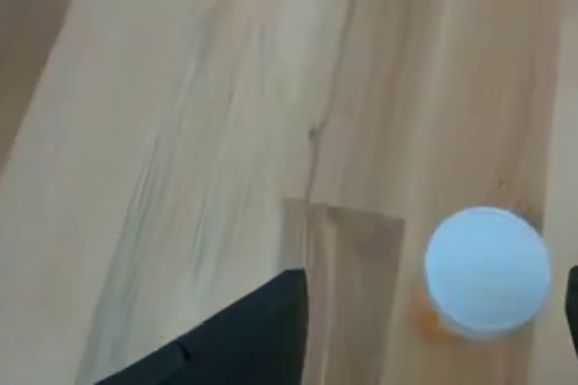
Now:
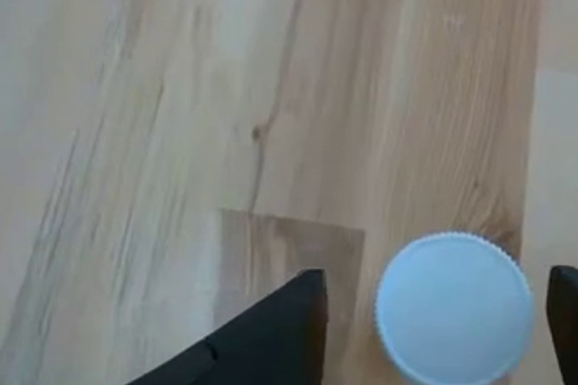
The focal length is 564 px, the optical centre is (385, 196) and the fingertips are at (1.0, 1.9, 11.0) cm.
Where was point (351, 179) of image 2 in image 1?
[393, 173]
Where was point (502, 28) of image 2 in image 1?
[527, 43]
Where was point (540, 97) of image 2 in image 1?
[560, 105]
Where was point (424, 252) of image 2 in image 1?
[464, 221]
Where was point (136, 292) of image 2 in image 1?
[208, 268]
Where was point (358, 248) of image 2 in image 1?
[398, 232]
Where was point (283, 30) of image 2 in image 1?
[336, 44]
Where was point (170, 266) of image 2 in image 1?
[238, 246]
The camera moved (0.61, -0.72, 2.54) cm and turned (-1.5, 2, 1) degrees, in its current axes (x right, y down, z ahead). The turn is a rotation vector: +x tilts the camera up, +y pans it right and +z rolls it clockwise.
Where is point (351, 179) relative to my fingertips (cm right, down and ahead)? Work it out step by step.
Same point in image 1: (393, 173)
Lens distortion: small
Corrected for the turn = (393, 173) rotated by (1.5, -2, -1) degrees = (373, 158)
Parallax in x = 373 − 351 = 22 px
Pixels from centre = 373 − 385 = -12 px
Depth = (focal length × move right − pixels from centre × move ahead) ÷ parallax = (564 × 0.61 − (-12) × 2.54) ÷ 22 = (344.04 − (-30.48)) ÷ 22 = 374.52 ÷ 22 = 17.0 cm
Right of the camera = (x − centre x) × depth ÷ focal length = (351 − 385) × 17.0 ÷ 564 = -1.0 cm
Down from the camera = (y − centre y) × depth ÷ focal length = (179 − 196) × 17.0 ÷ 564 = -0.5 cm
Offset = (right, down, depth) − fingertips = (-1.0, -0.5, 17.0) − (1.0, 1.9, 11.0) = (-2.0, -2.4, 6.0) cm
Between the fingers? no
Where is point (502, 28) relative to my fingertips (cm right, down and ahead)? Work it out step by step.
Same point in image 1: (527, 43)
Lens distortion: small
Corrected for the turn = (527, 43) rotated by (1.5, -2, -1) degrees = (504, 26)
Parallax in x = 504 − 502 = 2 px, too small to triangulate
Depth ≈ 18.7 cm
Right of the camera = (x − centre x) × depth ÷ focal length = (502 − 385) × 18.7 ÷ 564 = 3.9 cm
Down from the camera = (y − centre y) × depth ÷ focal length = (28 − 196) × 18.7 ÷ 564 = -5.6 cm
Offset = (right, down, depth) − fingertips = (3.9, -5.6, 18.7) − (1.0, 1.9, 11.0) = (2.9, -7.5, 7.7) cm
Between the fingers? no
